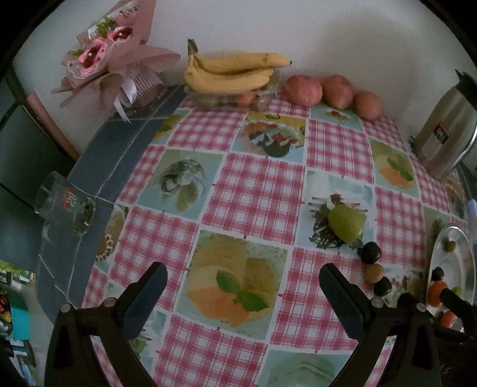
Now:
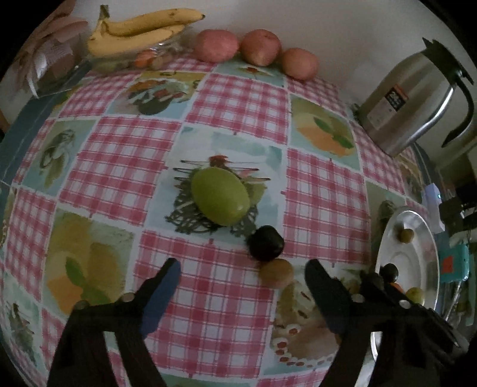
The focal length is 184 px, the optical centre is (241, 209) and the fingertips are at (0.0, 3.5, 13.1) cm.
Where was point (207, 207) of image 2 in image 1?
[341, 231]
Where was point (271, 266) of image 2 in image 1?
[371, 268]
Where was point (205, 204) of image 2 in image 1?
[340, 229]
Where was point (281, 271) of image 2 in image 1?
[377, 271]
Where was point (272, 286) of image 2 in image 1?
[372, 281]
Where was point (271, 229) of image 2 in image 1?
[374, 244]
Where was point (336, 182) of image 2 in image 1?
[405, 209]
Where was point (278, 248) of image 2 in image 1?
[377, 256]
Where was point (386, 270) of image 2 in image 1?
[435, 271]
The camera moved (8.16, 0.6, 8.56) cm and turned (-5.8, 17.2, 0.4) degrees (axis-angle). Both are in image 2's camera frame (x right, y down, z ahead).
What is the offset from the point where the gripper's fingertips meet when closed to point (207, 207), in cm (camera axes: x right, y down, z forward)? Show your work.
Same point in image 1: (341, 231)
Lens distortion: too large to triangulate
Estimated depth ≈ 13.1 cm
Right of the camera = (x − centre x) × depth ÷ focal length = (207 − 241) × 13.1 ÷ 184 = -2.4 cm
Down from the camera = (y − centre y) × depth ÷ focal length = (207 − 209) × 13.1 ÷ 184 = -0.1 cm
From the fingertips = (right, down, depth) − fingertips = (-2.4, -0.1, 13.1) − (0.0, 3.5, 13.1) = (-2.4, -3.6, 0.0) cm
Between the fingers? no
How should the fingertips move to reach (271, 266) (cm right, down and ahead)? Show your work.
Same point in image 1: (371, 268)
Lens distortion: too large to triangulate
Estimated depth ≈ 13.3 cm
Right of the camera ≈ 2.3 cm
Down from the camera ≈ 4.3 cm
From the fingertips = (right, down, depth) − fingertips = (2.3, 4.3, 13.3) − (0.0, 3.5, 13.1) = (2.3, 0.8, 0.2) cm
Between the fingers? maybe
